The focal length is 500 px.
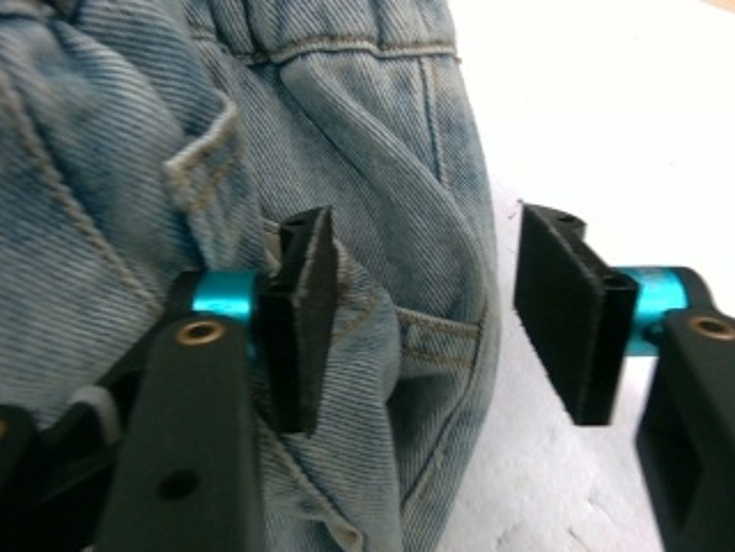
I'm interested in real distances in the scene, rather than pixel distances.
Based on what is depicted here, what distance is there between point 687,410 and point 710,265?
0.477 feet

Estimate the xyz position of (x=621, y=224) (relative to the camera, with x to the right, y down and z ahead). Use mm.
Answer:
(100, -20, 191)

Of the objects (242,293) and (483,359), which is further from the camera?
(483,359)

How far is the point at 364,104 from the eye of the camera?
12.1 centimetres

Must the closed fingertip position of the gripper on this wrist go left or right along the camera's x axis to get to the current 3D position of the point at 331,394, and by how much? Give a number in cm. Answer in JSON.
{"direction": "left", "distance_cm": 2.1}

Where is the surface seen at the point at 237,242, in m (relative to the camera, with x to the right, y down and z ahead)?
(-0.026, -0.007, 0.101)

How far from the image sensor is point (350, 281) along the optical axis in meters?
0.114

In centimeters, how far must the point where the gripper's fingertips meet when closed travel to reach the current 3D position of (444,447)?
4.0

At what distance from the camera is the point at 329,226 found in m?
0.106

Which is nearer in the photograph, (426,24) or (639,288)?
(639,288)

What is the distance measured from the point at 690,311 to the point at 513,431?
3.47 inches

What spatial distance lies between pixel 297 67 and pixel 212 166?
0.037 m

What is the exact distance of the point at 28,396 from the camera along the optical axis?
0.088 metres

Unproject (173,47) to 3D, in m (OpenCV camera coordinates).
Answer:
(-0.035, -0.042, 0.092)

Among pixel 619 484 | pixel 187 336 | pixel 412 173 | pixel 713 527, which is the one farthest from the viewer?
pixel 619 484

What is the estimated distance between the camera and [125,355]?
7.7 centimetres

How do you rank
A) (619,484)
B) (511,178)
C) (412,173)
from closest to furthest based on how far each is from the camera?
(412,173), (619,484), (511,178)

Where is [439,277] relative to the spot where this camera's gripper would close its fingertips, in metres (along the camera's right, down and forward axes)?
(0.004, -0.006, 0.007)

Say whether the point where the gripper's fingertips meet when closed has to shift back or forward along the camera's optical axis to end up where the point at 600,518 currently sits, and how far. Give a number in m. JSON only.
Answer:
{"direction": "forward", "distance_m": 0.026}

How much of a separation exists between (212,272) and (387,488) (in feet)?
0.195

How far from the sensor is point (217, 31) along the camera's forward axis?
4.40 inches

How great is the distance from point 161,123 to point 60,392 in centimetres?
5.0

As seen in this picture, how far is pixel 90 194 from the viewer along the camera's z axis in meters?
0.083

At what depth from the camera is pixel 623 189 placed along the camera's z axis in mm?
200

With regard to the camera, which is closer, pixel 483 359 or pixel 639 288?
pixel 639 288

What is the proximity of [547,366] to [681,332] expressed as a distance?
30 millimetres

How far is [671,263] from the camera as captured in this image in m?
0.180
